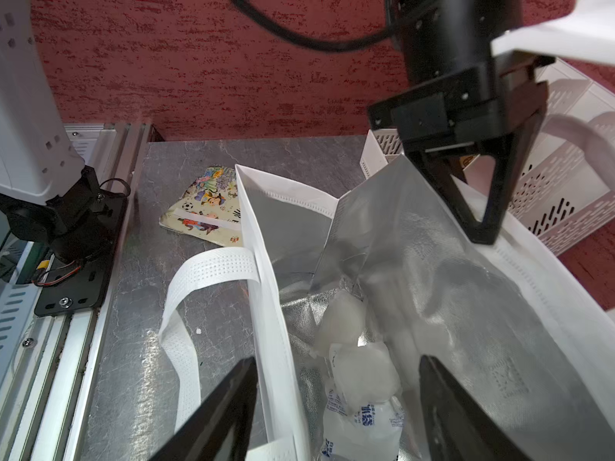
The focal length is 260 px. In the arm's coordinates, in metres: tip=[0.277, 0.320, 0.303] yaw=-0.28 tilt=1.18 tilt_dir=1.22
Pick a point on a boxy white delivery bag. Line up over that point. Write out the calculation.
Boxy white delivery bag: pixel (550, 360)
Going straight down, the gripper lands at: (297, 435)
Offset right in the image: about 0.135 m
Offset up in the image: about 0.020 m
Image right, in the arm's axes = (cos(yaw), sin(yaw)) = (cos(-0.28), sin(-0.28)) = (0.961, -0.276)
Image up, in the arm's axes = (-sin(yaw), cos(yaw)) = (0.276, 0.961)
Move = offset right * image right + offset up * image up = 0.135 * (0.961, -0.276) + 0.020 * (0.276, 0.961) = (0.135, -0.018) m
New position = tip + move = (0.277, 0.320) + (0.135, -0.018) = (0.412, 0.302) m
Distance to move = sqrt(0.135^2 + (-0.018)^2) = 0.136 m
Lined up before the move (within 0.02 m)? 0.136 >= 0.02, so no
